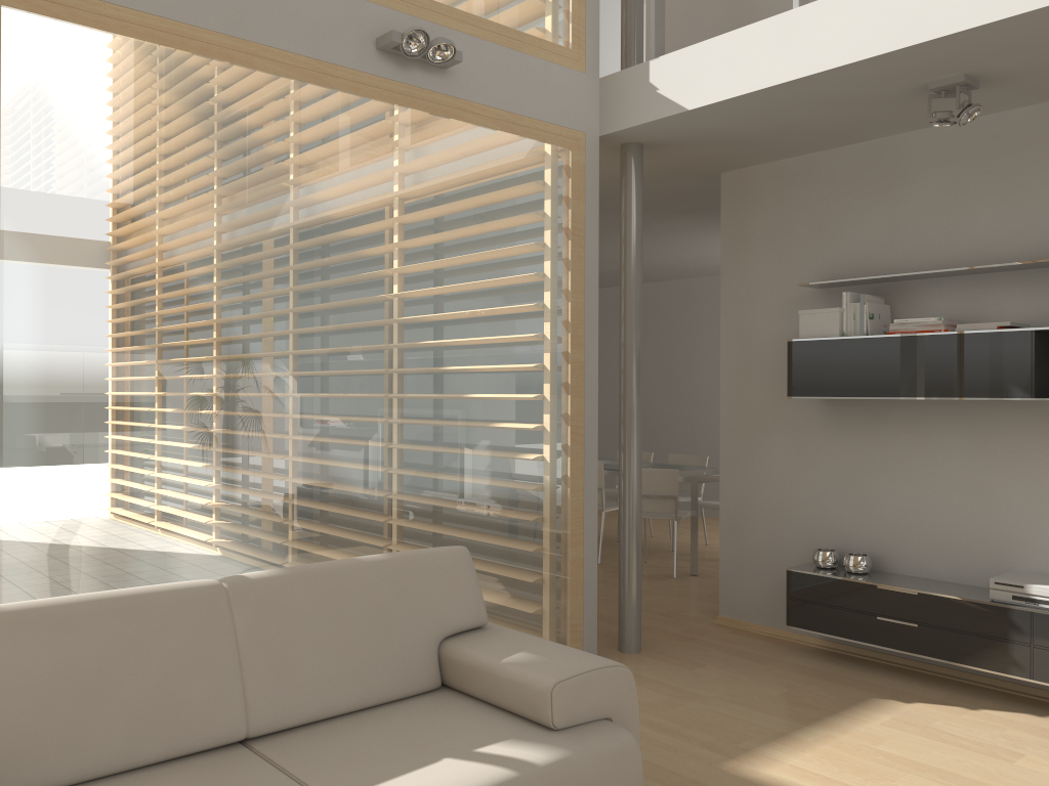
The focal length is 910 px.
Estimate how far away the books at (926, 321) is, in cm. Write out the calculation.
Edges: (892, 321), (950, 320)
True size ≈ 27.5 cm
Size in the image = sqrt((950 - 892)^2 + (321 - 320)^2) = 58 px
Distance = focal length * true size / size in the image = 910 * 27.5 / 58 = 431.5 cm
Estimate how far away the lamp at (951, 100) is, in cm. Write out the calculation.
Edges: (927, 106), (981, 106)
True size ≈ 22.7 cm
Size in the image = 981 - 927 = 54 px
Distance = focal length * true size / size in the image = 910 * 22.7 / 54 = 382.5 cm
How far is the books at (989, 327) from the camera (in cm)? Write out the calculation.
Edges: (956, 327), (1021, 327)
True size ≈ 29.6 cm
Size in the image = 1021 - 956 = 65 px
Distance = focal length * true size / size in the image = 910 * 29.6 / 65 = 414.4 cm
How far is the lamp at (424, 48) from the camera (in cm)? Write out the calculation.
Edges: (381, 36), (461, 61)
True size ≈ 35.7 cm
Size in the image = sqrt((461 - 381)^2 + (61 - 36)^2) = 84 px
Distance = focal length * true size / size in the image = 910 * 35.7 / 84 = 386.8 cm
